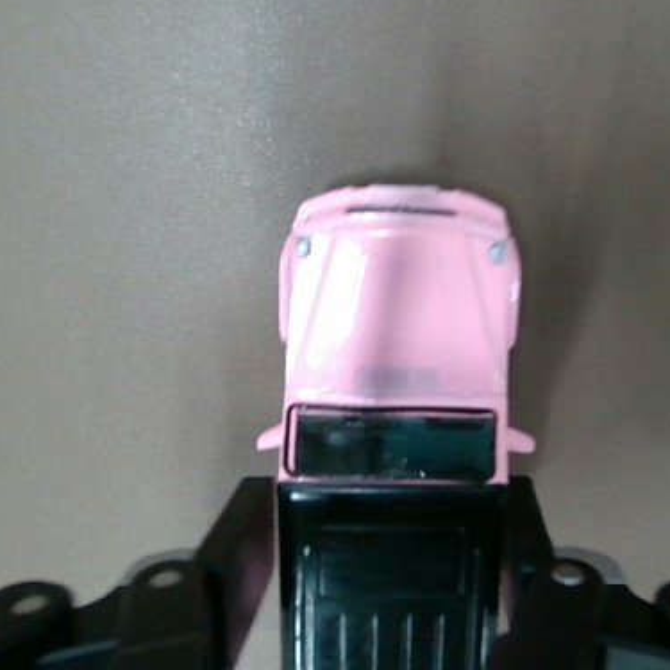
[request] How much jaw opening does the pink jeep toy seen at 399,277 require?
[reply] Around 2.0 in across.
